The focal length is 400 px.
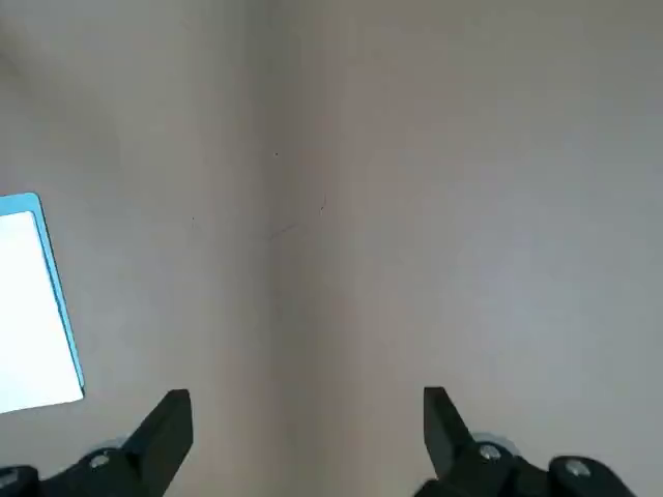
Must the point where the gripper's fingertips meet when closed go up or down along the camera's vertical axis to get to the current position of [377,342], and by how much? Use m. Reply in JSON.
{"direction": "down", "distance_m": 0.087}

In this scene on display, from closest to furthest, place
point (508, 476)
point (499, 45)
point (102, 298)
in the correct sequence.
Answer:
point (508, 476) < point (499, 45) < point (102, 298)

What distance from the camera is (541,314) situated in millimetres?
611

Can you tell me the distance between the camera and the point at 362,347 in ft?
2.029

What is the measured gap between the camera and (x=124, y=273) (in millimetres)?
600

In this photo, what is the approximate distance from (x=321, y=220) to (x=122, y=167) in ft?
0.981

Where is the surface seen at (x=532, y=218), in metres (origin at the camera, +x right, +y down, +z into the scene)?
(0.296, -0.046, 0.591)

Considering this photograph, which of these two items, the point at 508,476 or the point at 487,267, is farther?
the point at 487,267

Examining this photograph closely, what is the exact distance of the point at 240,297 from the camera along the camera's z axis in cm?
60.7

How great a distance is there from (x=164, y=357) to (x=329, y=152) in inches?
15.86

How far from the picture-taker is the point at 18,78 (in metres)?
0.563

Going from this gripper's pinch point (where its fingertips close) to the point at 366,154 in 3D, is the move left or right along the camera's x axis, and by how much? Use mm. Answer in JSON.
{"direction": "right", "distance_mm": 57}

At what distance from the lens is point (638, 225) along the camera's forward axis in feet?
1.943

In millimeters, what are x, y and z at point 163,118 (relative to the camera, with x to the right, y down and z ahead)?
(-243, -189, 571)

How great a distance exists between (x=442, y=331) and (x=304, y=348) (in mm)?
215

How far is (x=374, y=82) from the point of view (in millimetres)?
565

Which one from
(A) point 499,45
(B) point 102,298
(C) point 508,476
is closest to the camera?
(C) point 508,476

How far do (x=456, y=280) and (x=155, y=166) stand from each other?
1.555 ft

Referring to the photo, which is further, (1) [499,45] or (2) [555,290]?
(2) [555,290]

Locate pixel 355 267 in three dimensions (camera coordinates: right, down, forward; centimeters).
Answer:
(3.4, 2.6, 60.1)

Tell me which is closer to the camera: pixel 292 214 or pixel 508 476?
pixel 508 476

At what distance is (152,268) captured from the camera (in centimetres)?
60.0

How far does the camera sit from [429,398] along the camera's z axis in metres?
0.136

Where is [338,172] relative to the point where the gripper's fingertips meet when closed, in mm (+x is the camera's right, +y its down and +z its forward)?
(16, -168, 427)

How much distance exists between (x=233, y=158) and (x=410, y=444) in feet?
1.716

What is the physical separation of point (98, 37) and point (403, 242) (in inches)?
20.44

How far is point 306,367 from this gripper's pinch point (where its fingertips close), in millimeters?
485
